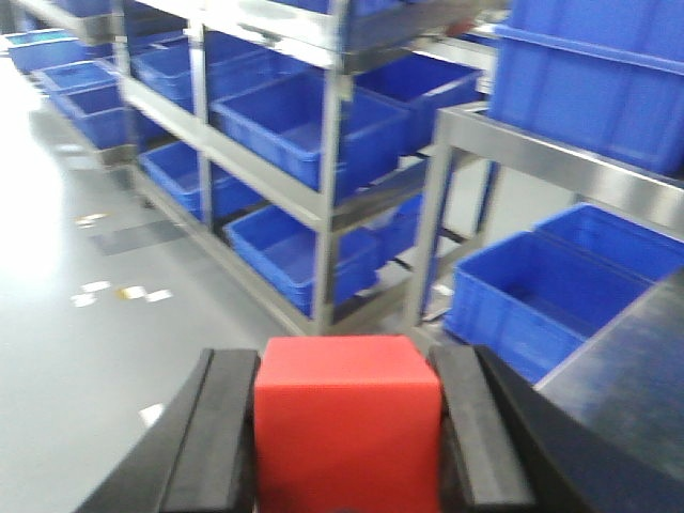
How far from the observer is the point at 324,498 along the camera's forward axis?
0.099 metres

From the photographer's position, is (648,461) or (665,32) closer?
(648,461)

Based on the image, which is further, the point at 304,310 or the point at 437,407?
the point at 304,310

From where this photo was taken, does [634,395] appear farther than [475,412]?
Yes

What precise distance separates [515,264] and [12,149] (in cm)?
269.2

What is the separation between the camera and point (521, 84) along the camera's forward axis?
2.960ft

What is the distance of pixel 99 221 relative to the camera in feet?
7.328

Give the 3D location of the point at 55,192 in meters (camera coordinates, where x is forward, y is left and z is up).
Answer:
(2.427, 1.306, 0.207)

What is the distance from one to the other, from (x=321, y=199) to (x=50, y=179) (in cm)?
182.9

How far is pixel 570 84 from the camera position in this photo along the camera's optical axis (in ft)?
2.758

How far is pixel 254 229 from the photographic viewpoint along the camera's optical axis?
1.782 meters

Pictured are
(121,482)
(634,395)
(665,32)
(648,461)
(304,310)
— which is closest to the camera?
(121,482)

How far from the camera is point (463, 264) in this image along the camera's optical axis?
116.2 cm

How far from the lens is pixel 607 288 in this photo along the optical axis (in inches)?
48.46

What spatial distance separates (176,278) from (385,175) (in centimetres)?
91.6

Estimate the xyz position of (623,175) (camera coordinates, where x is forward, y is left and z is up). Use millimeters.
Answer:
(774, -411, 91)

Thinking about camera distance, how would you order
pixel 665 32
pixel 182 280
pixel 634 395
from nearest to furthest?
pixel 634 395 < pixel 665 32 < pixel 182 280

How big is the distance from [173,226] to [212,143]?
0.700 m

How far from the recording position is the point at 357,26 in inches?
44.23

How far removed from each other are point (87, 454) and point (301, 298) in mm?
648

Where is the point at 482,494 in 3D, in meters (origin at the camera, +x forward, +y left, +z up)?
(0.077, -0.020, -0.037)

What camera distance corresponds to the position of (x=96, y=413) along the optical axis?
1.387 meters

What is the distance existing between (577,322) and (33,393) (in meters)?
1.416
